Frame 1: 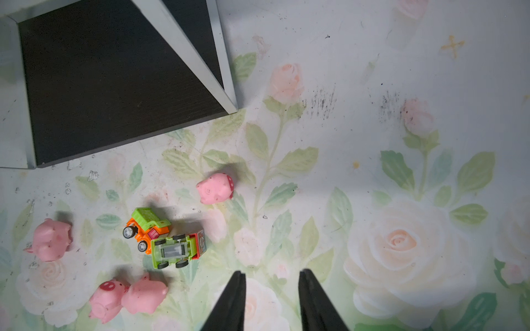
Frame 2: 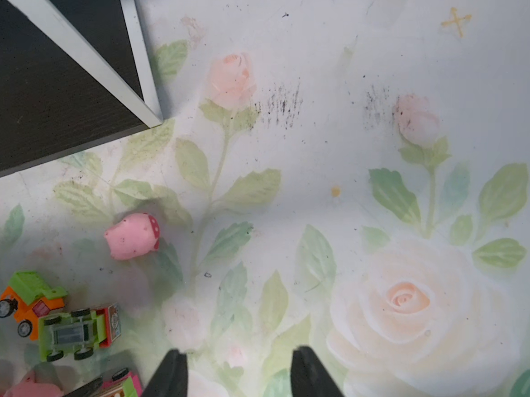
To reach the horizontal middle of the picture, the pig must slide right.
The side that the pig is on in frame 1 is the left.
